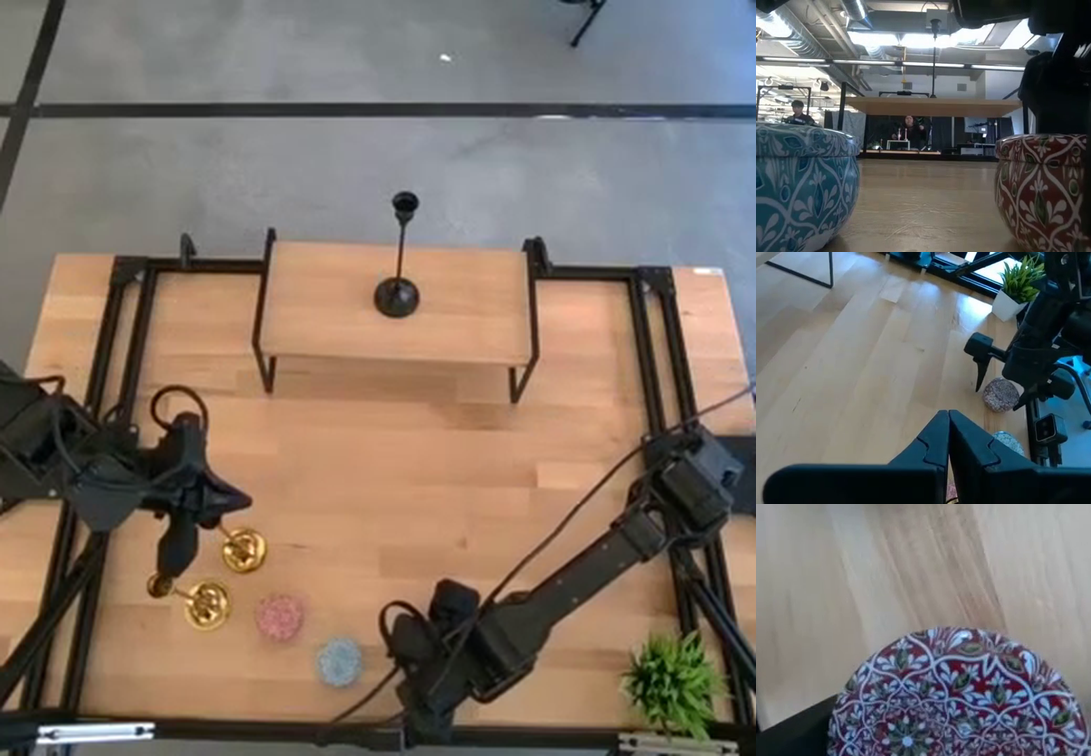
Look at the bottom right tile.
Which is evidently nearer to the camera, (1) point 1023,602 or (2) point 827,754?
(2) point 827,754

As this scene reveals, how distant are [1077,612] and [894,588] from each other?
0.06 m

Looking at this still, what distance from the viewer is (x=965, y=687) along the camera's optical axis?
8.1 centimetres

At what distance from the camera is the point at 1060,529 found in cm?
11.4

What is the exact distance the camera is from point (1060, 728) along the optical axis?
0.08 m

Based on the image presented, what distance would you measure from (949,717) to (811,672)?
67 millimetres

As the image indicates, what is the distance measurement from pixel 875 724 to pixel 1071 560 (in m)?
0.08

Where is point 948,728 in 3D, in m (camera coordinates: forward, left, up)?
(0.081, -0.006, -0.022)

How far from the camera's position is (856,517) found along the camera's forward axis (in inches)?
5.03

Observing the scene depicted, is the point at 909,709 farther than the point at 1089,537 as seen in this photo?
No

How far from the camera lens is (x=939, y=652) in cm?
8.2

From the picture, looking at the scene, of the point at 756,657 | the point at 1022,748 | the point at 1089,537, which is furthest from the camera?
the point at 756,657

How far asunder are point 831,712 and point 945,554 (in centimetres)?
6.3

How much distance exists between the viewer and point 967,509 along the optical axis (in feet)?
0.40

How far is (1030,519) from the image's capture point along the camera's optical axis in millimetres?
116

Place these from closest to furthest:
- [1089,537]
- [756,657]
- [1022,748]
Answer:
[1022,748], [1089,537], [756,657]

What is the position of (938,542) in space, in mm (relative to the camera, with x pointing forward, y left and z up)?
(122, -5, 29)

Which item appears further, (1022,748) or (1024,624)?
(1024,624)

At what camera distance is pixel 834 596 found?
0.422ft

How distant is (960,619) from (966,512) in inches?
1.38

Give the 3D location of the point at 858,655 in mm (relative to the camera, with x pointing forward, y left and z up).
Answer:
(126, 22, -9)

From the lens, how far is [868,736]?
0.08m

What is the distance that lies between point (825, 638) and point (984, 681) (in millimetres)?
69
